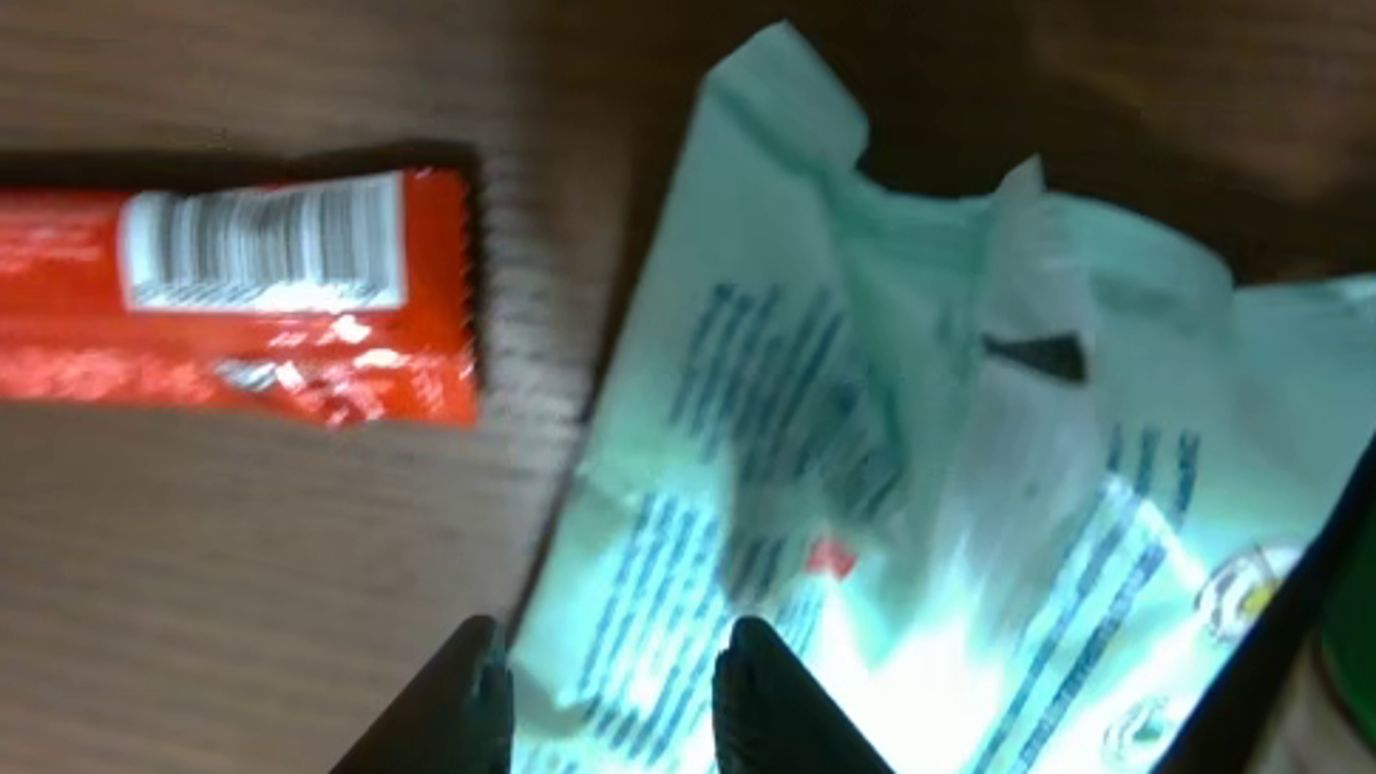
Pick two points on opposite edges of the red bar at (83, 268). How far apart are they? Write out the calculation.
Actual span ≈ 2.7 cm
Edge pixels: (83, 194), (83, 401)
Span in the image = 401 - 194 = 207 px
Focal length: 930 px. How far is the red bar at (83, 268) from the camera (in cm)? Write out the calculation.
Depth = focal length × actual span / span in the image = 930 × 2.7 / 207 = 12.1 cm
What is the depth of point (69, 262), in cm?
11.4
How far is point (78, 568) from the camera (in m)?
0.14
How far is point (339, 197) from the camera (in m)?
0.11
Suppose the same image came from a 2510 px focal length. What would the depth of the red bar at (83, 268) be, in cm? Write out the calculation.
Depth = focal length × actual span / span in the image = 2510 × 2.7 / 207 = 32.7 cm
